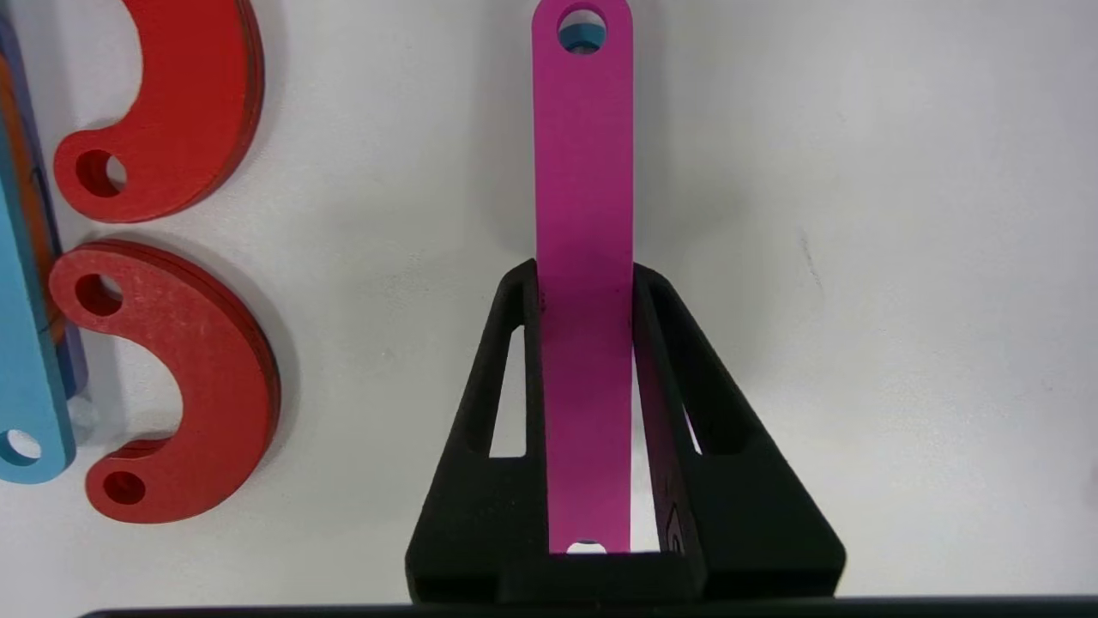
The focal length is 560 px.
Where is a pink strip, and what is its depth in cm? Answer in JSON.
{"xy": [581, 82], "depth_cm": 10.2}
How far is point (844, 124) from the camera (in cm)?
12.4
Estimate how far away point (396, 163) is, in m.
0.123
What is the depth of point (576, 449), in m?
0.120
